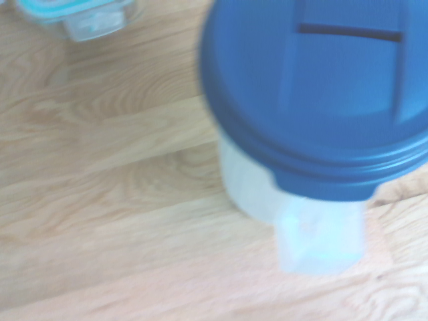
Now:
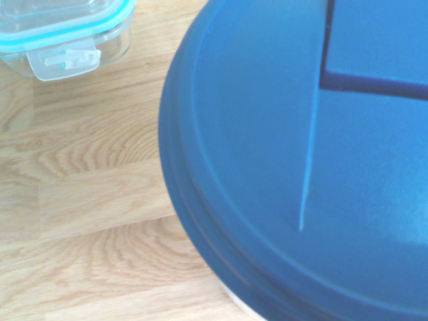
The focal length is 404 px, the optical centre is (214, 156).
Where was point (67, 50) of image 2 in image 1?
[96, 14]
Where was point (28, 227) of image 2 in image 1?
[74, 162]
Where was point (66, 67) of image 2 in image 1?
[95, 29]
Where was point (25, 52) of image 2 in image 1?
[61, 17]
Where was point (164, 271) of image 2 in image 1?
[185, 192]
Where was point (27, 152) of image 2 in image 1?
[66, 103]
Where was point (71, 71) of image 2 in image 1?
[99, 32]
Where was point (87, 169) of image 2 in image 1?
[117, 114]
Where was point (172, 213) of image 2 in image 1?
[189, 146]
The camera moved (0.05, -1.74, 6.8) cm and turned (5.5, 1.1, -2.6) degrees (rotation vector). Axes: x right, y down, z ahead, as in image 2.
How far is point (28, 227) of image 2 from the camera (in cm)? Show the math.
Same point in image 1: (74, 162)
Lens distortion: small
Without the rotation = (74, 162) rotated by (-5.5, -1.1, 2.6) degrees = (63, 194)
Disparity in x = 63 - 28 = 35 px
Pixels from centre = 63 - 214 = -151 px
Depth = (focal length × move right - pixels from centre × move ahead) / disparity = (404 × 0.05 - (-151) × 6.8) / 35 = (20.2 - (-1026.8)) / 35 = 1047 / 35 = 29.9 cm
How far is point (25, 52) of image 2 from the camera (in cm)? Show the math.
Same point in image 1: (61, 17)
Lens distortion: small
Without the rotation = (61, 17) rotated by (-5.5, -1.1, 2.6) degrees = (62, 52)
Disparity in x = 62 - 25 = 37 px
Pixels from centre = 62 - 214 = -152 px
Depth = (focal length × move right - pixels from centre × move ahead) / disparity = (404 × 0.05 - (-152) × 6.8) / 37 = (20.2 - (-1033.6)) / 37 = 1053.8 / 37 = 28.5 cm
